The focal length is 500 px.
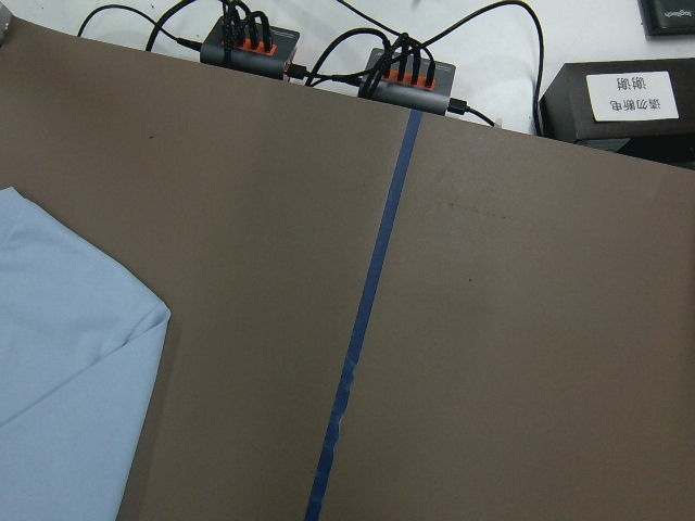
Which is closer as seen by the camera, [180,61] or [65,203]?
[65,203]

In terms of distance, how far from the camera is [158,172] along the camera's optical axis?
426 mm

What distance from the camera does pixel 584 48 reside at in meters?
0.56

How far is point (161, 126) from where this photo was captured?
1.428 feet

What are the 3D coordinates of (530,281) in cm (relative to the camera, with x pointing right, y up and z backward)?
(14.4, -1.8, -39.9)

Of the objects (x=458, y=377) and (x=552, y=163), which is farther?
(x=552, y=163)

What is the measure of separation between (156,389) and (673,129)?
19.89 inches

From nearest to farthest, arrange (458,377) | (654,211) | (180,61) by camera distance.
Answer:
(458,377) → (654,211) → (180,61)

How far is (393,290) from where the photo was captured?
40.0 centimetres

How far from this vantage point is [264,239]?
411 mm

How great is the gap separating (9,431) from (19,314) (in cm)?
9.0

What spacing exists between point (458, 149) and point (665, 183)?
0.17 meters

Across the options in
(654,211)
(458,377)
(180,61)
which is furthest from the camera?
(180,61)

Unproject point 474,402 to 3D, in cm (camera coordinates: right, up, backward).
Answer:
(9.5, -10.8, -38.0)

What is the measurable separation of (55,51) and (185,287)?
254 mm

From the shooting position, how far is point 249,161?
0.43 m

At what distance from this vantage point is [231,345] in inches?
15.45

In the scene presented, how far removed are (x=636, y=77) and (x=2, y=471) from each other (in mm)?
635

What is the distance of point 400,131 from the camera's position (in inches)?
16.91

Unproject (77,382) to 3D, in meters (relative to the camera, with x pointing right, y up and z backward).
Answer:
(-0.209, -0.096, -0.387)

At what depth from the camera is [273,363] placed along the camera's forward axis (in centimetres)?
38.9

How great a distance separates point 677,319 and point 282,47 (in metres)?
0.45

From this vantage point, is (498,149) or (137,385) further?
(498,149)
